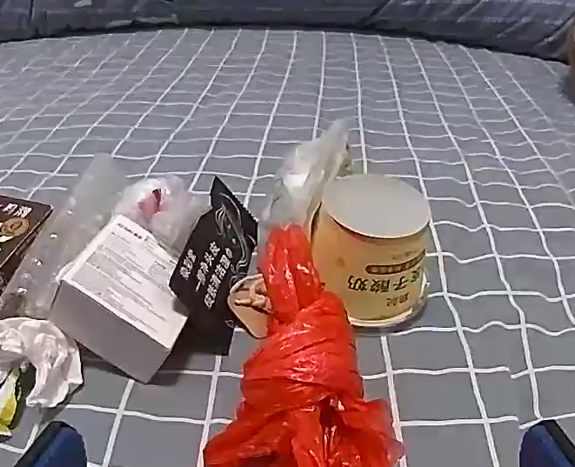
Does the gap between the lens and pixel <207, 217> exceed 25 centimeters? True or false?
True
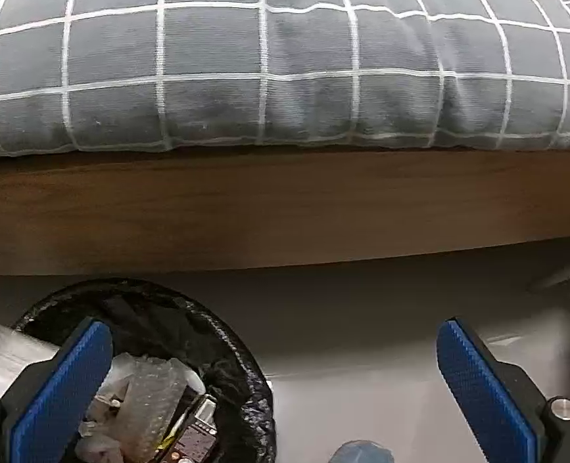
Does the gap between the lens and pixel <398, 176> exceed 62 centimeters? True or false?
False
